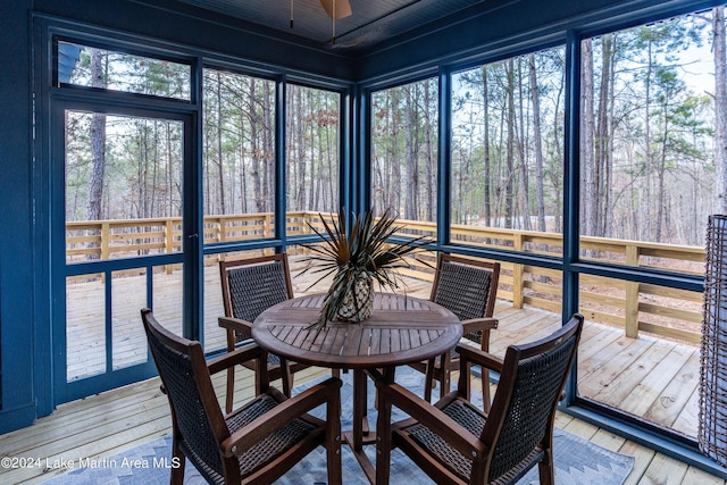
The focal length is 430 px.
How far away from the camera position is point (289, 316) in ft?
7.48

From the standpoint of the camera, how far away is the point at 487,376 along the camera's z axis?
255 cm

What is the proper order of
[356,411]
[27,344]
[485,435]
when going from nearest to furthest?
1. [485,435]
2. [356,411]
3. [27,344]

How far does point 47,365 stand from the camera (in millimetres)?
2775

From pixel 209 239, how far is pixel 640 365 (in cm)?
337

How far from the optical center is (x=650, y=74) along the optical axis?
2.52 metres

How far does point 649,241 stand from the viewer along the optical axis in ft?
8.40

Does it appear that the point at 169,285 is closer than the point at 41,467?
No

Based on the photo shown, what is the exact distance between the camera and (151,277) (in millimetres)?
3316

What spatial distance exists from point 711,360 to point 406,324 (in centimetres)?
120

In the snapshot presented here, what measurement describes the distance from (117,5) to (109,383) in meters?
2.68

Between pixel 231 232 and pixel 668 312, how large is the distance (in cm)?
327

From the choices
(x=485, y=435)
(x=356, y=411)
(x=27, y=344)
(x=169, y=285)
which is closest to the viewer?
(x=485, y=435)

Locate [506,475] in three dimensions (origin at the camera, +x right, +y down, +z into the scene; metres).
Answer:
(0.50, 0.81, 1.48)

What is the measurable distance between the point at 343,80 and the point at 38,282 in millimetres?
3127

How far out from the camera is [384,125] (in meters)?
4.34

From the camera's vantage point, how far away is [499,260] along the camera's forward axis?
3.27m

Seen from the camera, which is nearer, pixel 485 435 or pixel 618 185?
pixel 485 435

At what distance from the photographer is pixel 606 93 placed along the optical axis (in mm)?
2713

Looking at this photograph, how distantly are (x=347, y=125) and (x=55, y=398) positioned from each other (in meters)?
3.37

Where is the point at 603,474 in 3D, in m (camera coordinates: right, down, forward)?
(1.24, 1.20, 2.20)

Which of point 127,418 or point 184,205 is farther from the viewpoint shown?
point 184,205

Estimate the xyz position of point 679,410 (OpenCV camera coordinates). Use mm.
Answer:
(1962, 1042, 2639)
